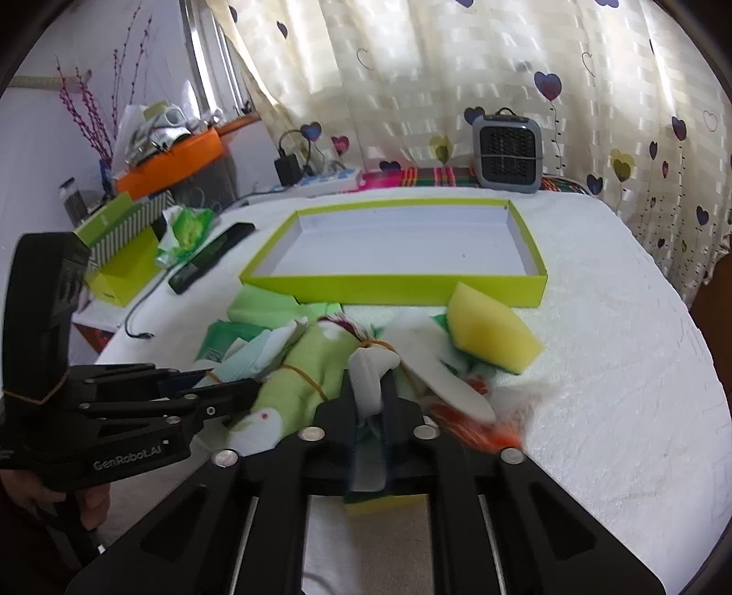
### Is pixel (184,442) nearer to the camera than pixel (519,300), or the other way round?
pixel (184,442)

### How far away from the viewer does pixel (153,148) sit (inches)?
16

### Tell me how much more distant pixel (559,294) is than pixel (551,449). (in inches)
3

### Tell me the distance from the camera to pixel (363,262). (in inches)
11

### Give me the depth of pixel (307,227). (in inches)
15

